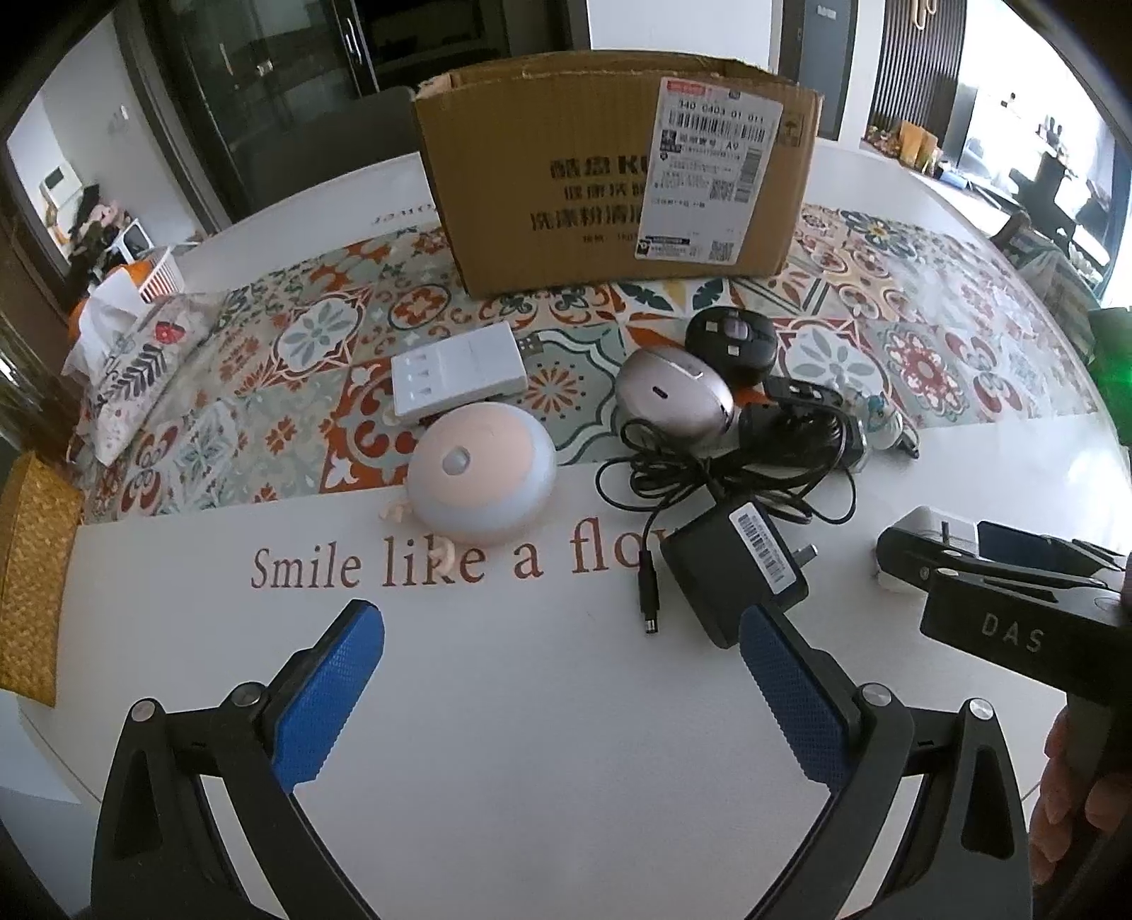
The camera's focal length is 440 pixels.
Q: quick one: does the silver mouse move right or left to get to the white charger cube near [473, 365]?
A: left
Q: Quick one: the silver mouse narrower than 3 centimeters?
A: no
Q: I need the image direction: is the white charger cube near [473, 365] up or down from the cardboard box near [536, 148] in this shot?
A: down
